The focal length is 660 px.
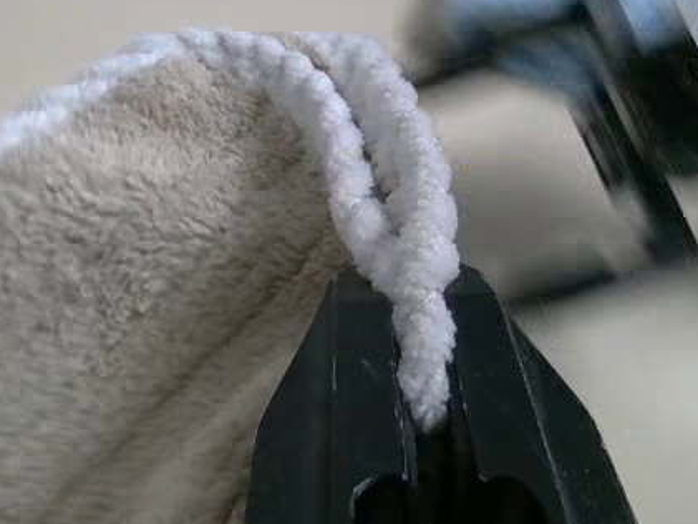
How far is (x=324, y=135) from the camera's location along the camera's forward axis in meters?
0.093

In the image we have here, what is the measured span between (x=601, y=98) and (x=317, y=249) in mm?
117

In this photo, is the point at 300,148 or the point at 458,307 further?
the point at 300,148

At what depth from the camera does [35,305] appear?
93 millimetres

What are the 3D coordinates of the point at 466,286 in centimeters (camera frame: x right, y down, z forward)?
(1.4, 0.3, 7.6)

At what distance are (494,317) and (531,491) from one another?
0.064ft

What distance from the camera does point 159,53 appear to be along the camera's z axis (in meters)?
0.104

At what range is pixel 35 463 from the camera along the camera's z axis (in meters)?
0.094

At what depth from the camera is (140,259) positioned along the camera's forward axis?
9.8 cm

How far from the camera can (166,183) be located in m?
0.100

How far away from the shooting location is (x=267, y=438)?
0.204ft

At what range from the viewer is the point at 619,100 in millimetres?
175

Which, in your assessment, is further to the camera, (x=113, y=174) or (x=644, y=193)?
(x=644, y=193)

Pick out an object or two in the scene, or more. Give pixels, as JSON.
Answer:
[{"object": "white cord", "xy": [387, 176]}]

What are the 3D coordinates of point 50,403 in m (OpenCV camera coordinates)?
(-0.043, 0.020, 0.095)

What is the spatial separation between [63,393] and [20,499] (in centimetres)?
1.6

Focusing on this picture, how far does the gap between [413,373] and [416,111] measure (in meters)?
0.041

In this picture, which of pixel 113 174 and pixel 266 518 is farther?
pixel 113 174
